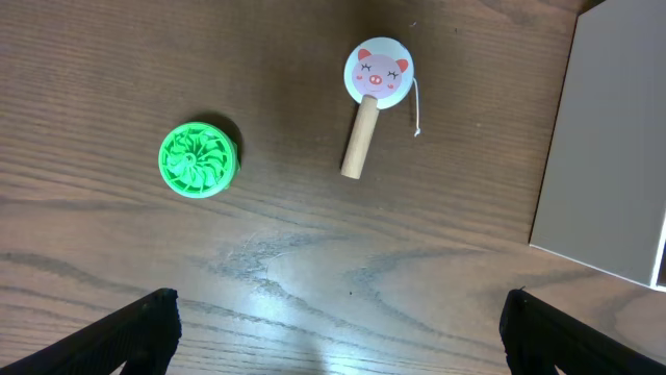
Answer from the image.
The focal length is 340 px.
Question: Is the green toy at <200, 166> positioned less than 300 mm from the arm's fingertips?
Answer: yes

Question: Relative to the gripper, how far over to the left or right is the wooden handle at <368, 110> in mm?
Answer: 24 to the right

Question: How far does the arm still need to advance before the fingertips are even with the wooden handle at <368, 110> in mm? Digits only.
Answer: 168

